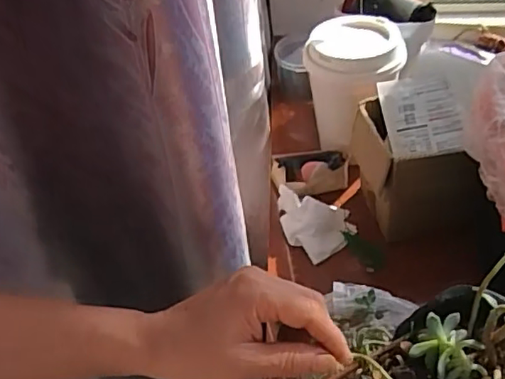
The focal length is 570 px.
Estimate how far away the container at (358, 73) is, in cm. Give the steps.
Edges: (398, 25), (318, 143)
Physical size ≈ 21.7 cm
Apparent size = sqrt((398 - 318)^2 + (143 - 25)^2) = 143 px
Distance = focal length * physical size / apparent size = 570 * 21.7 / 143 = 86.5 cm
